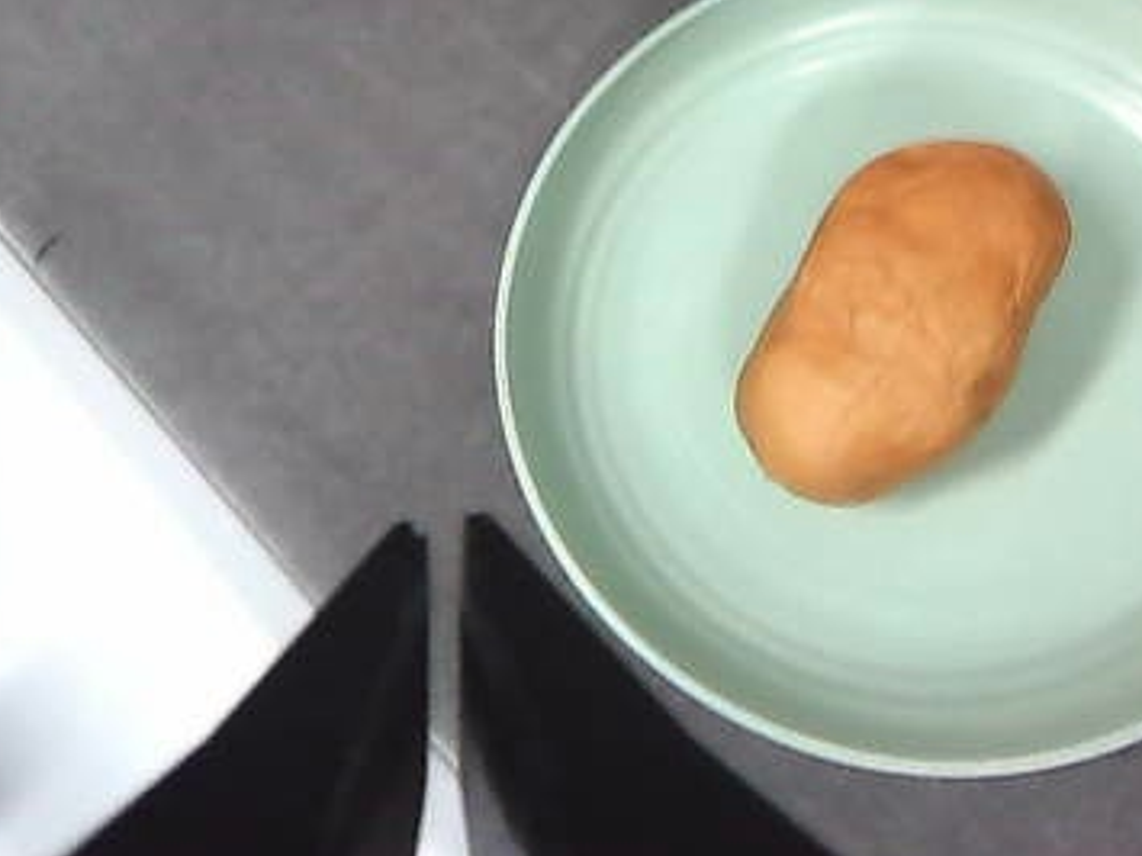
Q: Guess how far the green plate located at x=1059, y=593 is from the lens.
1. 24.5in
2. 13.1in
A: 2.
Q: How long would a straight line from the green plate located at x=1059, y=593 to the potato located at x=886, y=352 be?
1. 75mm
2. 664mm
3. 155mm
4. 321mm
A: 1.
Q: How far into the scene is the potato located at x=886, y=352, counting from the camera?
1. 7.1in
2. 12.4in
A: 2.
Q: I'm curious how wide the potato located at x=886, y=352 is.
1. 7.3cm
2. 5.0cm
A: 2.
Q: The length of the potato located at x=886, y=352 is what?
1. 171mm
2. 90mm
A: 2.
